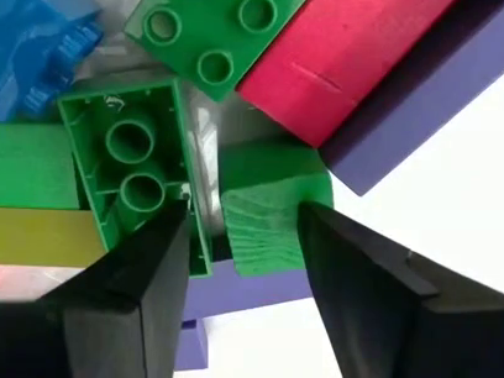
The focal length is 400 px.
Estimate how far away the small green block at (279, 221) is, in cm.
11.7
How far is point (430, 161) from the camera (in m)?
0.14
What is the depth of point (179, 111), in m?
0.10
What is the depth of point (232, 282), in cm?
13.6
